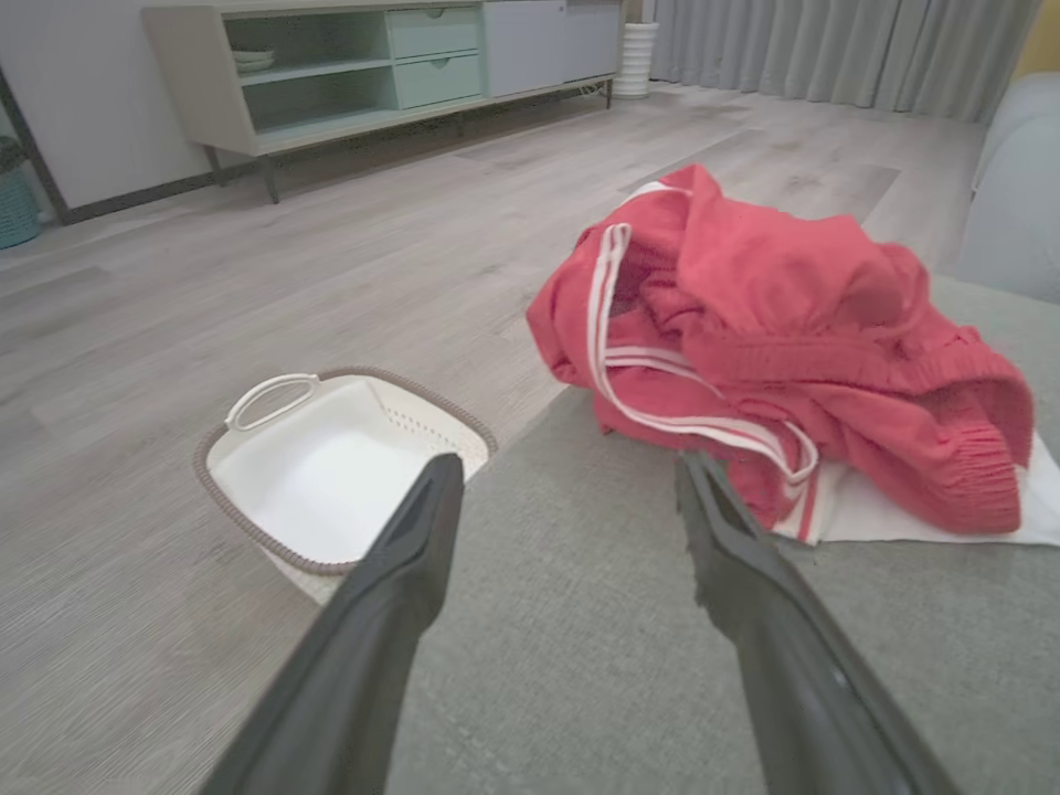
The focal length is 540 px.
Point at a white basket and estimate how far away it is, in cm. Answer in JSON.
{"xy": [308, 470], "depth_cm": 63.5}
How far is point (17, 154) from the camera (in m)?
1.33
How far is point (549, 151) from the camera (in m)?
2.11
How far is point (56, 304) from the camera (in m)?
1.13
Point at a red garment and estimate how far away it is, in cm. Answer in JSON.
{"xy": [760, 327], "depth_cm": 20.2}
